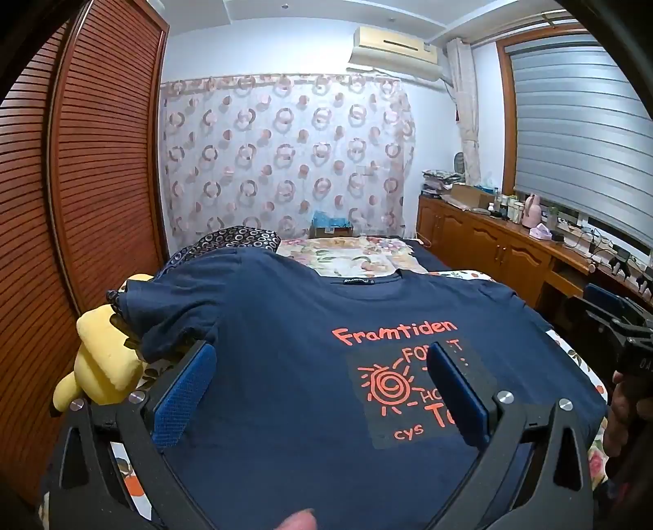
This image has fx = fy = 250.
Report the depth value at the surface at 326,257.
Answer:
1291 mm.
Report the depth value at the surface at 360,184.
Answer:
2044 mm.
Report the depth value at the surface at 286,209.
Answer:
2069 mm.
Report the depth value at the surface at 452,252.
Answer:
1771 mm.
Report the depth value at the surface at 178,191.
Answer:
1835 mm.
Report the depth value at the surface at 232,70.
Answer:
1462 mm.
